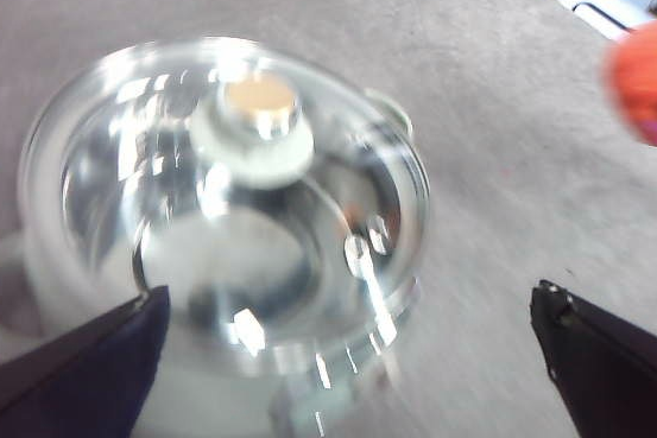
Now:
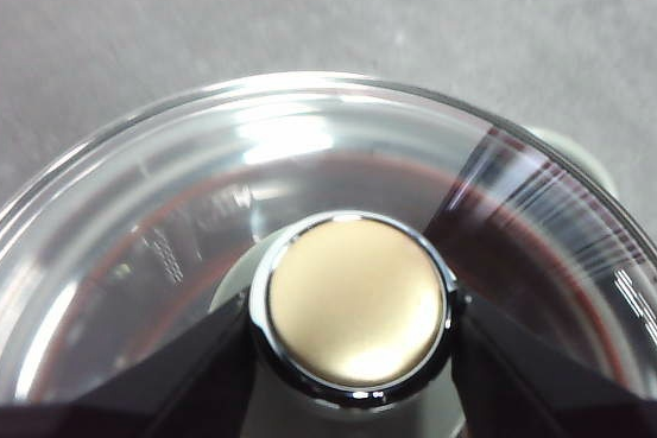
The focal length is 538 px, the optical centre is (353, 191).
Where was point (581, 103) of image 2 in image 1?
[424, 120]
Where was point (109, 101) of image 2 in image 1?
[86, 60]
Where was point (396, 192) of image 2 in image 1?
hidden
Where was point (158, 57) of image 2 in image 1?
[127, 39]
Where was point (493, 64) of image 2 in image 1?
[370, 87]
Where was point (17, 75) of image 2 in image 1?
[14, 31]
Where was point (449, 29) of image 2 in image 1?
[343, 61]
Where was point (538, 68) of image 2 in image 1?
[400, 95]
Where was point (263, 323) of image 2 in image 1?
moved
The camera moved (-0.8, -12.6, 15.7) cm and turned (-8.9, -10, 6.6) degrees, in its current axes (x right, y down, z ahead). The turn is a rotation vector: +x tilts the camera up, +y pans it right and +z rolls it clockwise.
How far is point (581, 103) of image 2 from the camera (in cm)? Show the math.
Match in image 1: (424, 120)
Lens distortion: small
Corrected for the turn = (424, 120) rotated by (8.9, 10, -6.6) degrees = (513, 14)
Parallax in y = 14 - 103 = -89 px
Pixels from centre = 14 - 191 = -177 px
Depth = (focal length * move down - pixels from centre * move ahead) / parallax = (538 * (-12.6) - (-177) * 15.7) / (-89) = (-6778.8 - (-2778.9)) / (-89) = -3999.9 / (-89) = 44.9 cm
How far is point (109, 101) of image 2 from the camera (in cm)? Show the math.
Match in image 1: (86, 60)
Lens distortion: small
Corrected for the turn = (86, 60) rotated by (8.9, 10, -6.6) degrees = (168, 6)
Parallax in y = 6 - 101 = -95 px
Pixels from centre = 6 - 191 = -185 px
Depth = (focal length * move down - pixels from centre * move ahead) / parallax = (538 * (-12.6) - (-185) * 15.7) / (-95) = (-6778.8 - (-2904.5)) / (-95) = -3874.3 / (-95) = 40.8 cm
